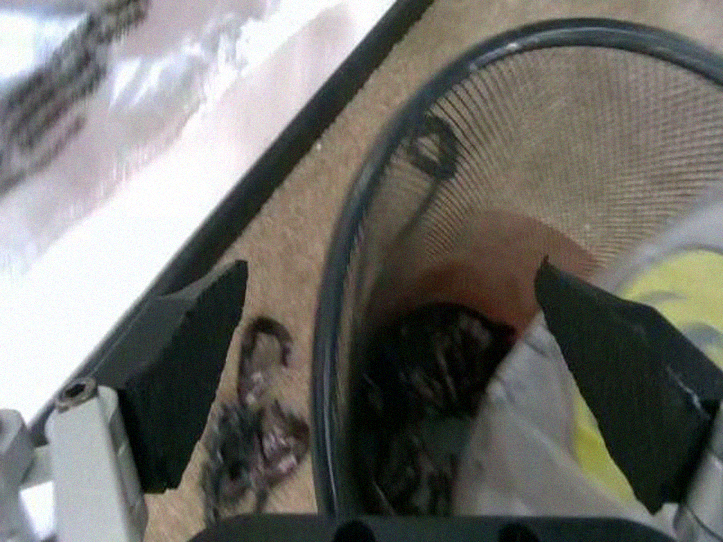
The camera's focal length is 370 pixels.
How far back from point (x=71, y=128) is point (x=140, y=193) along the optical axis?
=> 4.0 cm
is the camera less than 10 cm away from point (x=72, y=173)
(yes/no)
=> no
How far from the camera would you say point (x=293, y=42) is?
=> 25.0 cm
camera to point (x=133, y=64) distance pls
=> 20.4 cm
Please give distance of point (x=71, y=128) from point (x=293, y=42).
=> 13.7 cm
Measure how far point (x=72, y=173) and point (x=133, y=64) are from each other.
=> 5.9 cm
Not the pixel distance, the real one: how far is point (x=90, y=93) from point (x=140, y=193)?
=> 5.4 cm
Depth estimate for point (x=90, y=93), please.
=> 19.7 cm
